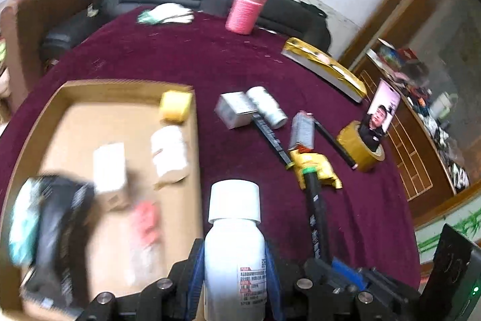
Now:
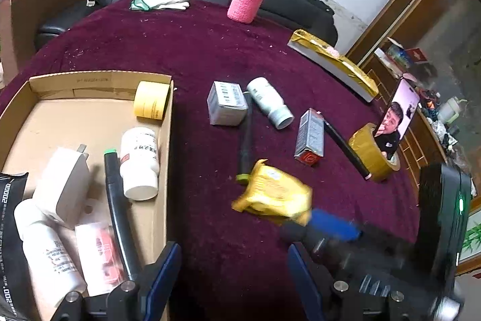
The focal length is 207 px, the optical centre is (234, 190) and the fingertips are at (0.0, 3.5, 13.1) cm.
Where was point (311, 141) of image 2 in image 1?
[303, 137]
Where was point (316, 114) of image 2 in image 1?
[306, 115]
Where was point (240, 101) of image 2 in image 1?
[249, 107]
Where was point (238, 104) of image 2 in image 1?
[250, 110]
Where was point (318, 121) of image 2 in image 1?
[308, 121]
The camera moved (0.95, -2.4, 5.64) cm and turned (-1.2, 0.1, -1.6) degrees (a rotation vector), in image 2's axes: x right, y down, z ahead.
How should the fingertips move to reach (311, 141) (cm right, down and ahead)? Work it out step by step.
Same point in image 1: (303, 137)
Lens distortion: small
Without the rotation = (303, 137) rotated by (1.2, -0.1, 1.6) degrees = (304, 134)
Shift in x = 304 − 311 = -7 px, too small to triangulate
Estimated depth ≈ 25.0 cm
Right of the camera ≈ 10.0 cm
Down from the camera ≈ -6.4 cm
From the fingertips = (right, down, depth) − fingertips = (10.0, -6.4, 25.0) − (0.0, 3.5, 13.1) = (10.0, -9.9, 11.9) cm
Would the fingertips close on that exact spot? no
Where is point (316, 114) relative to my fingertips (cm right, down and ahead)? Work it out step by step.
Same point in image 1: (306, 115)
Lens distortion: too large to triangulate
Estimated depth ≈ 28.6 cm
Right of the camera ≈ 12.6 cm
Down from the camera ≈ -11.6 cm
From the fingertips = (right, down, depth) − fingertips = (12.6, -11.6, 28.6) − (0.0, 3.5, 13.1) = (12.6, -15.1, 15.5) cm
Would the fingertips close on that exact spot? no
